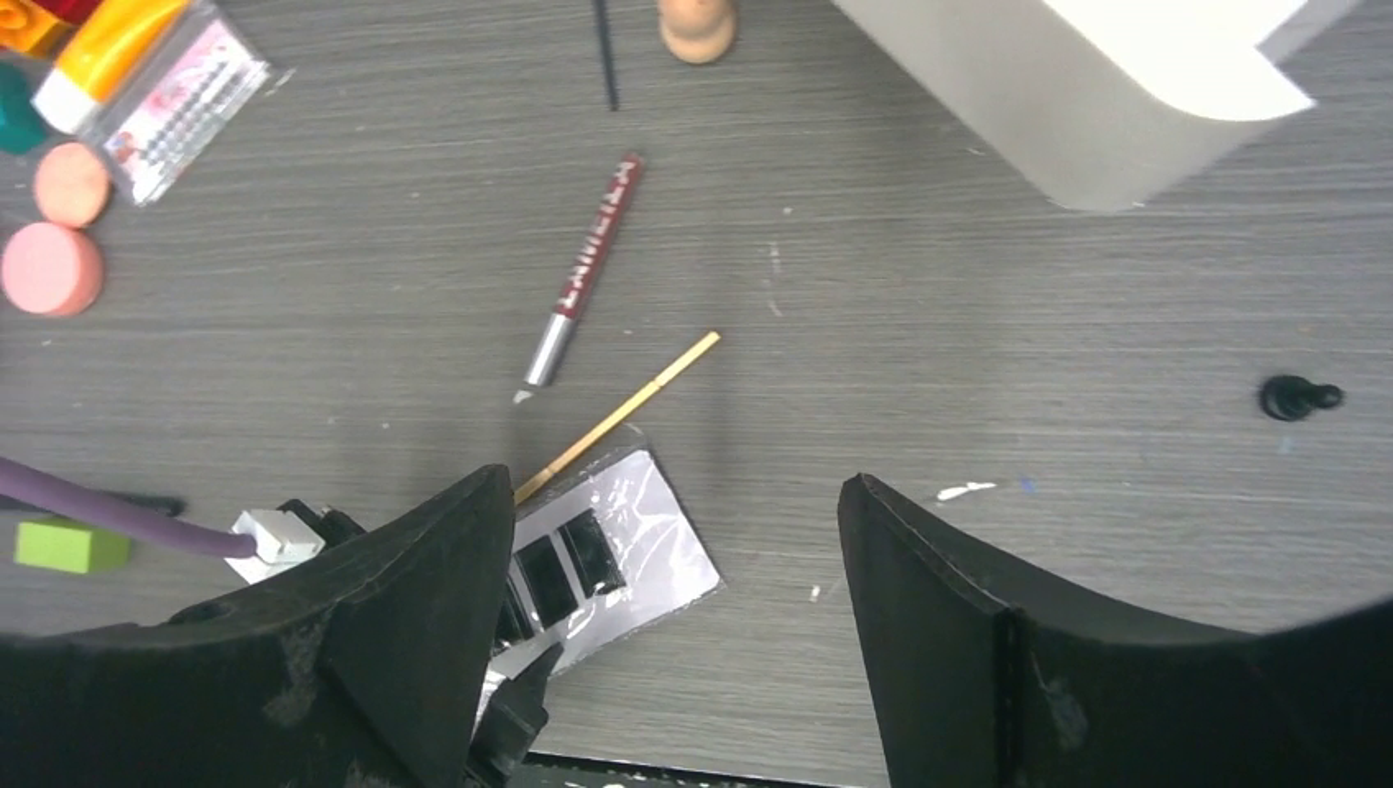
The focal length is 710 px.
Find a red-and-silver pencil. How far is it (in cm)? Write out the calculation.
Location: (616, 197)
Opposite edges: (529, 396), (636, 155)
Span in the image = √((636 − 529)² + (396 − 155)²) = 264 px
True span ≈ 13.9 cm
Distance from the camera = focal length × true span ÷ span in the image = 710 × 13.9 ÷ 264 = 37.4 cm
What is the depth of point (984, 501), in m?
0.34
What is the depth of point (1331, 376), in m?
0.32
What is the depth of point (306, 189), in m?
0.41
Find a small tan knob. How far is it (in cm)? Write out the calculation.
Location: (698, 45)
Opposite edges: (661, 32), (735, 32)
Span in the image = 735 − 661 = 74 px
True span ≈ 3.7 cm
Distance from the camera = focal length × true span ÷ span in the image = 710 × 3.7 ÷ 74 = 35.5 cm
